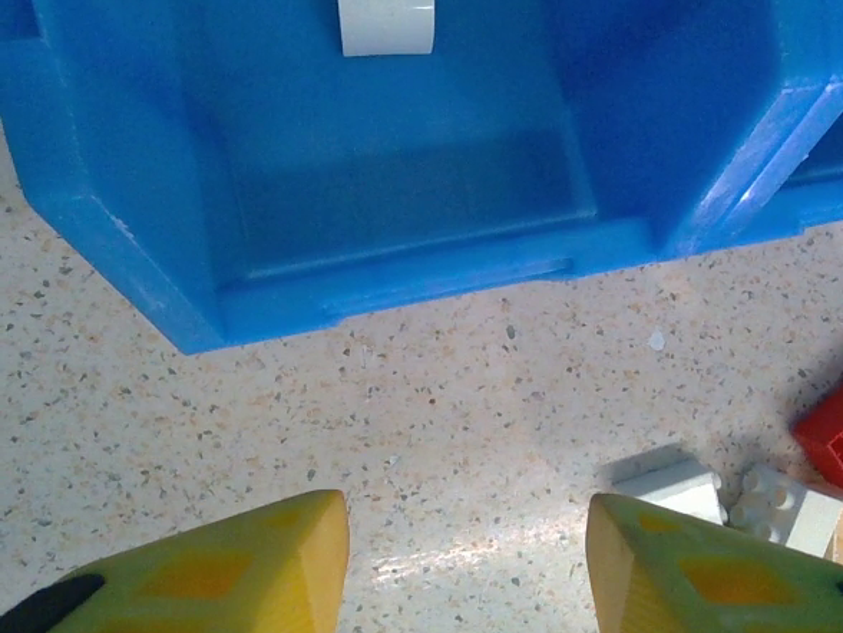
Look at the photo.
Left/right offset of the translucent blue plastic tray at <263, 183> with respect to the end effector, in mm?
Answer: For the translucent blue plastic tray at <263, 183>: 73 mm left.
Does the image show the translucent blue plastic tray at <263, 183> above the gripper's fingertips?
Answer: Yes.
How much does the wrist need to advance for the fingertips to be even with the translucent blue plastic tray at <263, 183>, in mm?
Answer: 130 mm along the approach axis.
